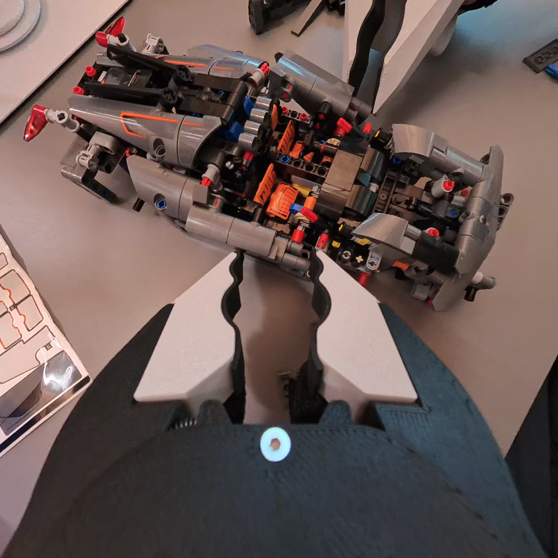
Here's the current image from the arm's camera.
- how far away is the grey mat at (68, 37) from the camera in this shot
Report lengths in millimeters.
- Estimated at 210 millimetres.
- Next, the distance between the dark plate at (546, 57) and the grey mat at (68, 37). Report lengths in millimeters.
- My estimate is 402 millimetres.
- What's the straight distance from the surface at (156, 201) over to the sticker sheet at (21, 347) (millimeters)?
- Around 144 millimetres.
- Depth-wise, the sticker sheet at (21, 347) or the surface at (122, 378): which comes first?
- That's the surface at (122, 378).
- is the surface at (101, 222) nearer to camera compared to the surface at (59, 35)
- Yep
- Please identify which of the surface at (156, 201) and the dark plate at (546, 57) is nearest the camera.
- The surface at (156, 201), by the look of it.
